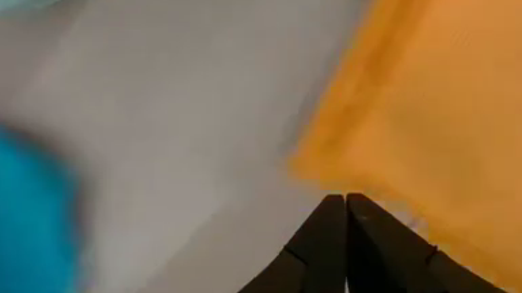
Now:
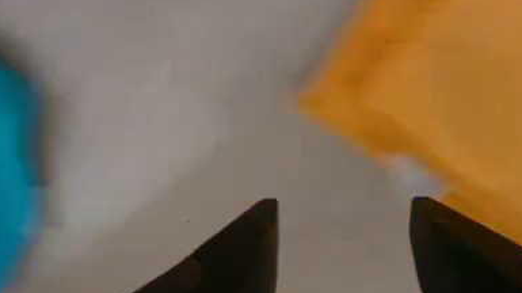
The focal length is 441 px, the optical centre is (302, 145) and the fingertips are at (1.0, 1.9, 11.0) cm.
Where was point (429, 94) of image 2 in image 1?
[394, 148]
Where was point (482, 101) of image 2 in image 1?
[439, 148]
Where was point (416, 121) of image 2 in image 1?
[387, 172]
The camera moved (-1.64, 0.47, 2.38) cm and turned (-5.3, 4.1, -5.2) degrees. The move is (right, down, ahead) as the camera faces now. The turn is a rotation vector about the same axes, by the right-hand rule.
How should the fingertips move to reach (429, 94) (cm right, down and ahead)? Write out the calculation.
In image 1: (394, 148)
Lens distortion: small
With the camera's turn undone = (394, 148) rotated by (5.3, -4.1, 5.2) degrees = (363, 114)
Disparity in x = 363 − 429 = -66 px
Pixels from centre = 363 − 302 = 61 px
Depth = (focal length × move right − pixels from centre × move ahead) / disparity = (441 × (-1.64) − 61 × 2.38) / (-66) = (-723.24 − 145.18) / (-66) = -868.42 / (-66) = 13.2 cm
Right of the camera = (x − centre x) × depth / focal length = (429 − 302) × 13.2 / 441 = 3.8 cm
Down from the camera = (y − centre y) × depth / focal length = (94 − 145) × 13.2 / 441 = -1.5 cm
Offset = (right, down, depth) − fingertips = (3.8, -1.5, 13.2) − (1.0, 1.9, 11.0) = (2.8, -3.4, 2.2) cm
Between the fingers? no
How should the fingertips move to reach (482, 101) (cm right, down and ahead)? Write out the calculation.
In image 1: (439, 148)
Lens distortion: small
With the camera's turn undone = (439, 148) rotated by (5.3, -4.1, 5.2) degrees = (406, 118)
Disparity in x = 406 − 482 = -76 px
Pixels from centre = 406 − 302 = 104 px
Depth = (focal length × move right − pixels from centre × move ahead) / disparity = (441 × (-1.64) − 104 × 2.38) / (-76) = (-723.24 − 247.52) / (-76) = -970.76 / (-76) = 12.8 cm
Right of the camera = (x − centre x) × depth / focal length = (482 − 302) × 12.8 / 441 = 5.2 cm
Down from the camera = (y − centre y) × depth / focal length = (101 − 145) × 12.8 / 441 = -1.3 cm
Offset = (right, down, depth) − fingertips = (5.2, -1.3, 12.8) − (1.0, 1.9, 11.0) = (4.2, -3.2, 1.8) cm
Between the fingers? no
